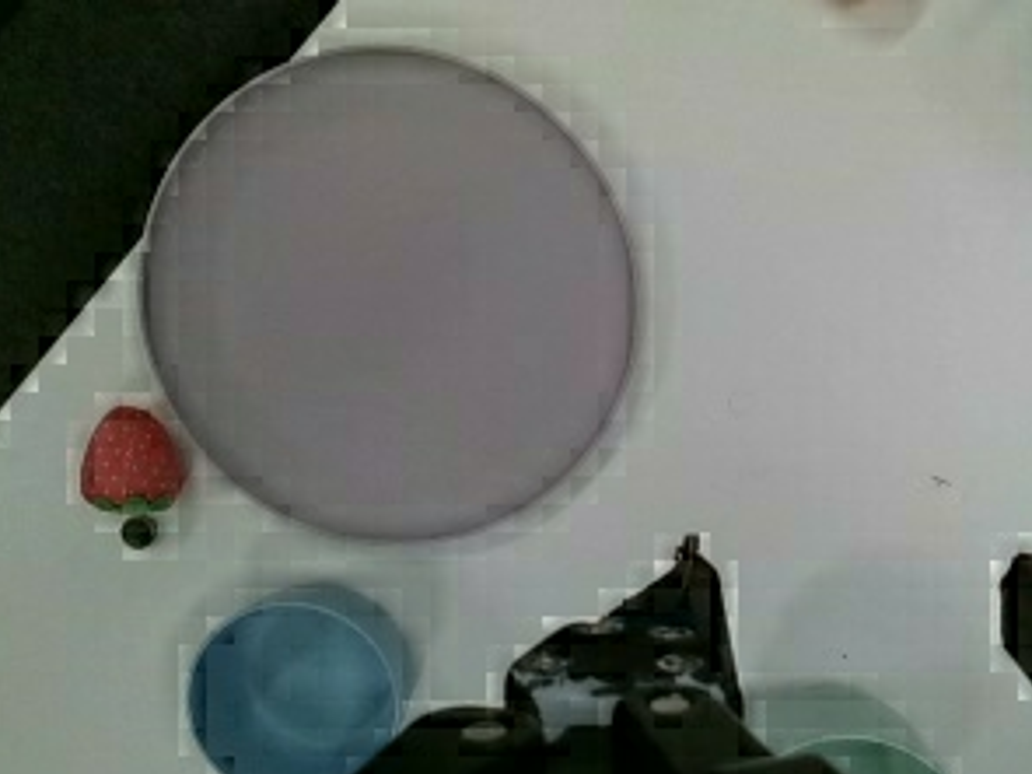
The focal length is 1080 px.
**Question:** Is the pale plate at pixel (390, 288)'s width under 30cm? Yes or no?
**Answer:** Yes

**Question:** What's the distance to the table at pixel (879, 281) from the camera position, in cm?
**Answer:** From the viewpoint of this photo, the table at pixel (879, 281) is 51.0cm away.

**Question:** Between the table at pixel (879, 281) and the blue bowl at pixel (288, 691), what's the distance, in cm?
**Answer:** The blue bowl at pixel (288, 691) lies at a distance from the table at pixel (879, 281) of about 33.4cm.

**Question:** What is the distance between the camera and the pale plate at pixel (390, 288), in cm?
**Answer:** Looking through the camera, the pale plate at pixel (390, 288) is about 49.5cm away.

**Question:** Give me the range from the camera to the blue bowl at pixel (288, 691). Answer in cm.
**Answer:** In camera coordinates, the blue bowl at pixel (288, 691) has a depth of 49.7cm.

